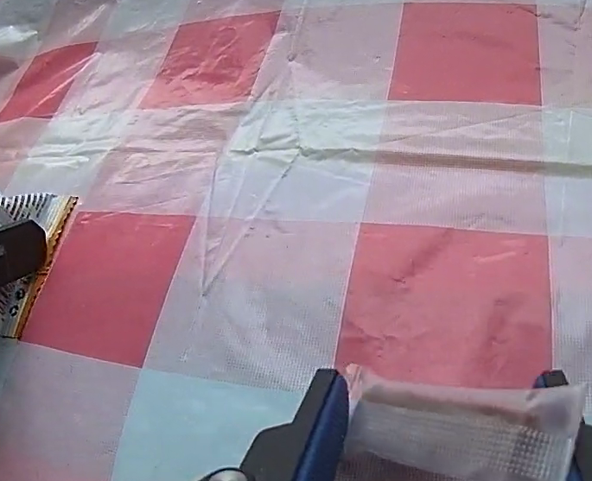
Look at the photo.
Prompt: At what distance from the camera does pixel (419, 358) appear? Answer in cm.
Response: 13.1 cm

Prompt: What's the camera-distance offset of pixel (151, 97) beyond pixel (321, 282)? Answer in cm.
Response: 7.7 cm

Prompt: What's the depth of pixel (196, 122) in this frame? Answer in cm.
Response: 21.0 cm

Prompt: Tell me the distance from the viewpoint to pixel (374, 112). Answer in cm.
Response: 18.7 cm

